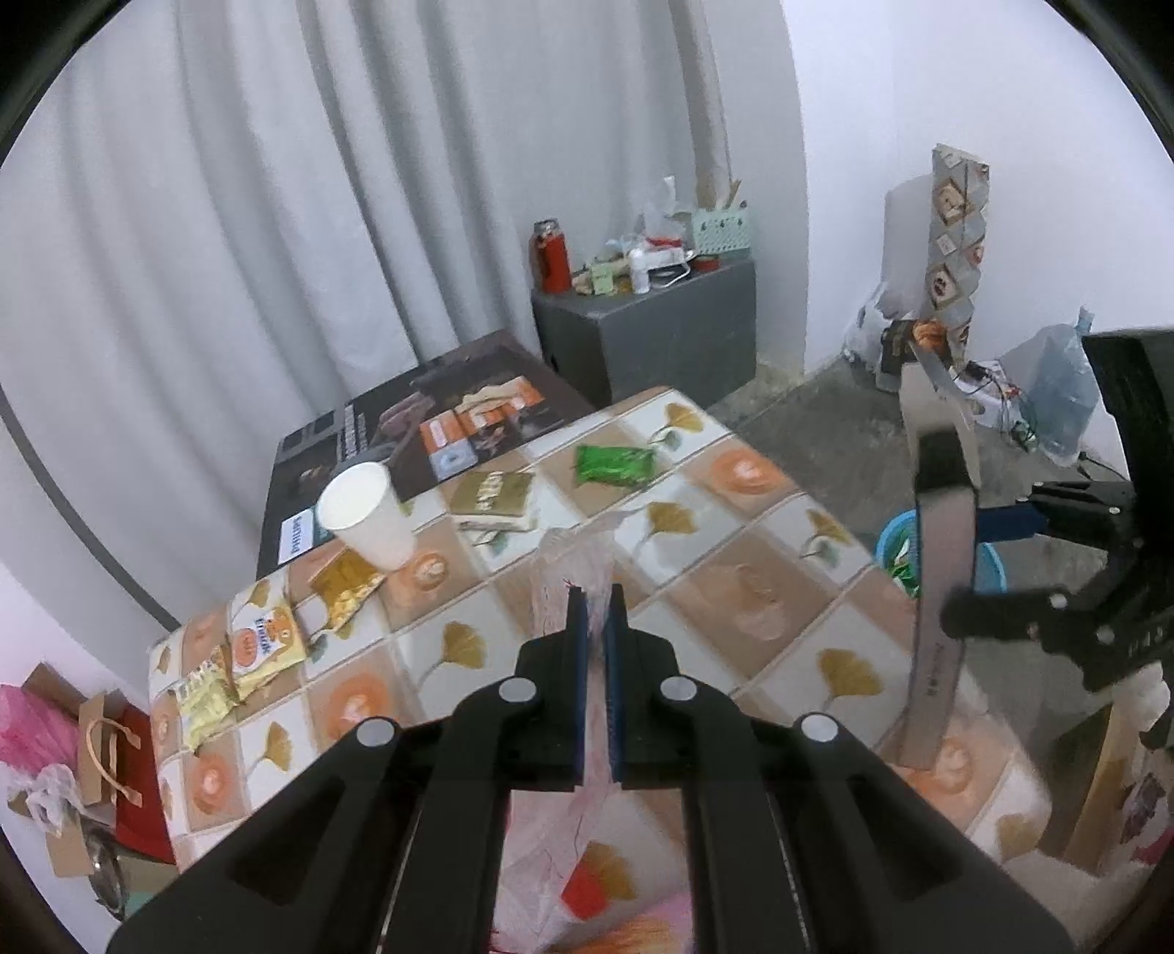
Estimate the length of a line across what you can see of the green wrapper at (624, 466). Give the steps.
True size ≈ 7.1 cm
Opposite edges: (575, 464), (653, 468)
Apparent size = sqrt((653 - 575)^2 + (468 - 464)^2) = 78 px
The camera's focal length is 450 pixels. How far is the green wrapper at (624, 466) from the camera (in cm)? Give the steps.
Depth = focal length * true size / apparent size = 450 * 7.1 / 78 = 41.0 cm
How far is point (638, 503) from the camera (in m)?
0.395
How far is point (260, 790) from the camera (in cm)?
23.5
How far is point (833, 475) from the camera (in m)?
0.972
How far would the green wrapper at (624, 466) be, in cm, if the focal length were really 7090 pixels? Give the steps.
Depth = focal length * true size / apparent size = 7090 * 7.1 / 78 = 645.4 cm
